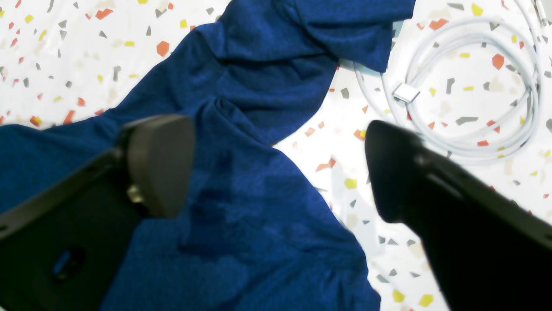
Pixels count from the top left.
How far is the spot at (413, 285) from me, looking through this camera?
The spot at (413, 285) appears at a camera distance of 22.1 cm.
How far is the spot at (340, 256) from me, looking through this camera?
The spot at (340, 256) appears at a camera distance of 21.7 cm.
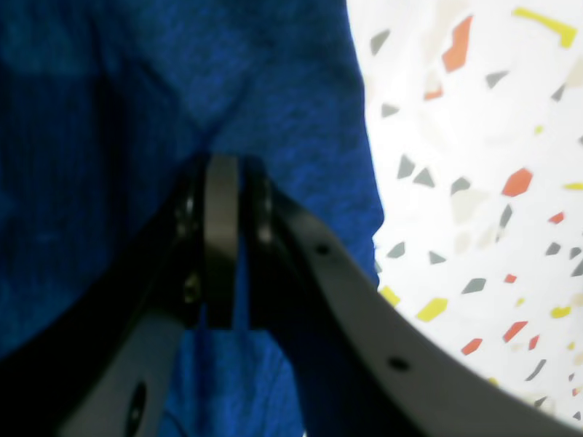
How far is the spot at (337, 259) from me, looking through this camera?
The spot at (337, 259) appears at a camera distance of 8.1 cm.
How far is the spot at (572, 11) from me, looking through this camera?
The spot at (572, 11) appears at a camera distance of 14.8 cm.
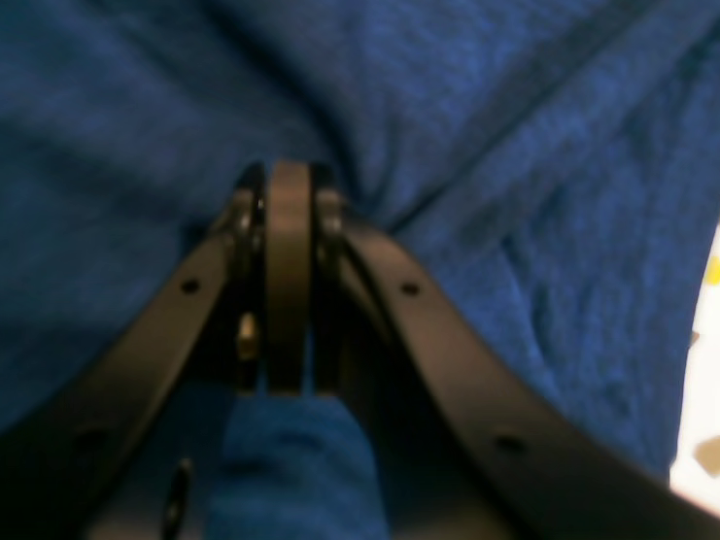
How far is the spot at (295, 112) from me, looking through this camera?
The spot at (295, 112) appears at a camera distance of 12.6 cm.
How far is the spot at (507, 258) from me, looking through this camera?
The spot at (507, 258) appears at a camera distance of 14.4 cm.
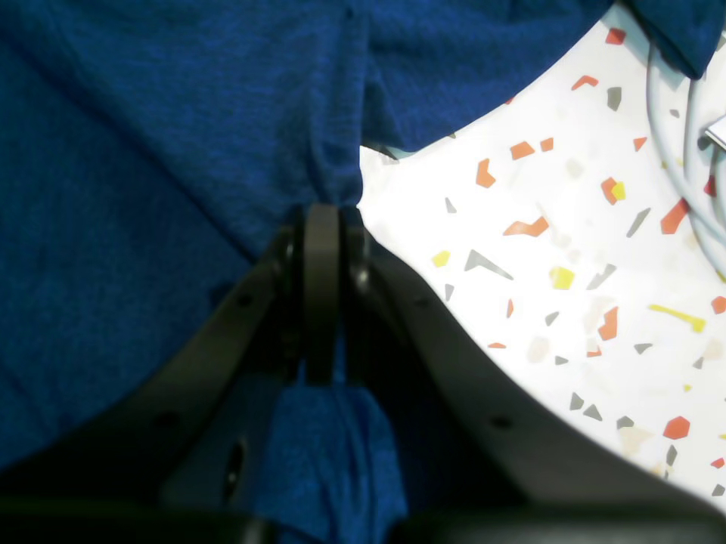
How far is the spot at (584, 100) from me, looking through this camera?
The spot at (584, 100) appears at a camera distance of 19.3 cm.
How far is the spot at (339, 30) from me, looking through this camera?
The spot at (339, 30) appears at a camera distance of 15.1 cm.
